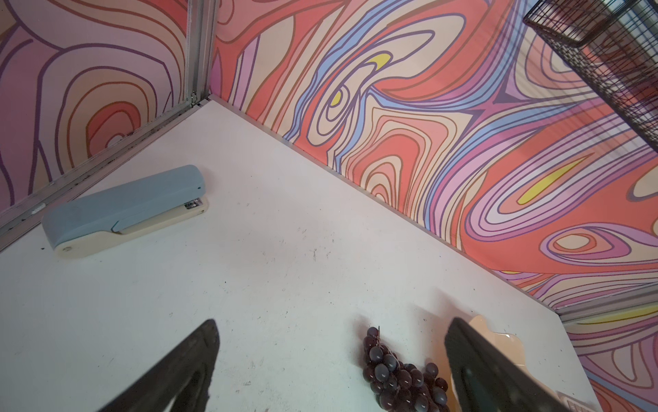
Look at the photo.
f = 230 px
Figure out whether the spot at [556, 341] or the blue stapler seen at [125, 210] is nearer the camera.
blue stapler seen at [125, 210]
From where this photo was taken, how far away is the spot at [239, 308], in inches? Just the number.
11.7
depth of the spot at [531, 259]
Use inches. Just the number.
25.4
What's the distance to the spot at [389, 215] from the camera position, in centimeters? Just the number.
56.8
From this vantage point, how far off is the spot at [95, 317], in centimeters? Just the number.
23.1
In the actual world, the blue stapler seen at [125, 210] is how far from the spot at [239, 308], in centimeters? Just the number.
16.5
